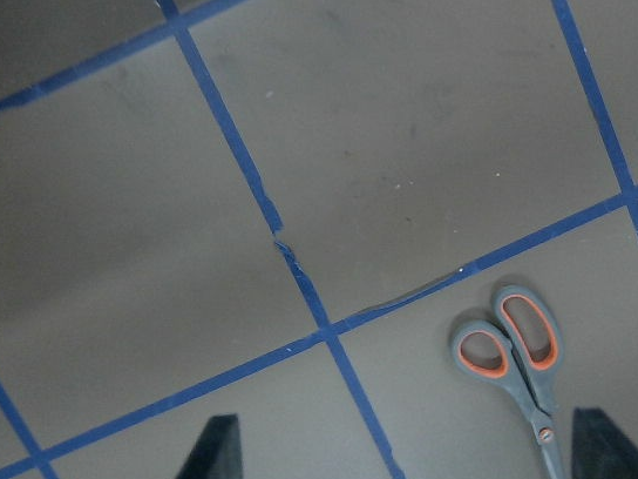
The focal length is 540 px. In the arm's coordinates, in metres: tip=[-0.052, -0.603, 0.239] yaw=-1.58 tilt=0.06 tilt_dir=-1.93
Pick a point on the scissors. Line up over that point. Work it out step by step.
Scissors: pixel (517, 358)
Going straight down, the gripper lands at: (362, 266)
Gap right in the image: about 0.114 m
Gap up in the image: about -0.073 m
Image right, in the arm's axes = (cos(yaw), sin(yaw)) = (cos(-1.58), sin(-1.58)) = (-0.009, -1.000)
Image up, in the arm's axes = (-sin(yaw), cos(yaw)) = (1.000, -0.009)
Move = gap right * image right + gap up * image up = 0.114 * (-0.009, -1.000) + (-0.073) * (1.000, -0.009) = (-0.074, -0.113) m
Goal = tip + move = (-0.052, -0.603) + (-0.074, -0.113) = (-0.126, -0.716) m
Distance to move = sqrt((-0.074)^2 + (-0.113)^2) = 0.135 m
Lined up already (within 0.02 m)? 0.135 >= 0.02, so no
